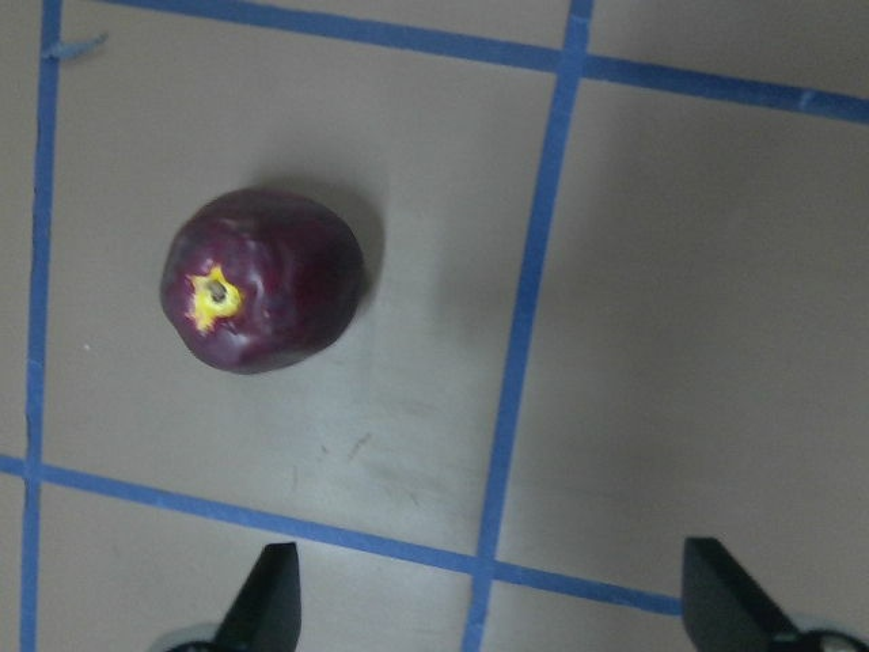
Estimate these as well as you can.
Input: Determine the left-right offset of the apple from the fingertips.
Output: Left: 3.0 in
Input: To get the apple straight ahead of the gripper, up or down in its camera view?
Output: Up
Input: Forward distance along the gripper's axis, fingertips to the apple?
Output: 2.9 in
